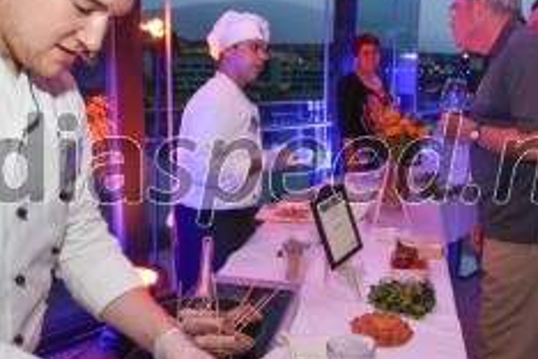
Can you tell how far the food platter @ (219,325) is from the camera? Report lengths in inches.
59.0 in
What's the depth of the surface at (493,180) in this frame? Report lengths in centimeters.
217.4 cm
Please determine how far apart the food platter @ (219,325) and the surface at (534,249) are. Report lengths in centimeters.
107.9 cm
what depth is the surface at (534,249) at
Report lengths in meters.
2.114 m
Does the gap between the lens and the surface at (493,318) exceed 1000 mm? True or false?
true
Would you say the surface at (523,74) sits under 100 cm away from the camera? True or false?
false
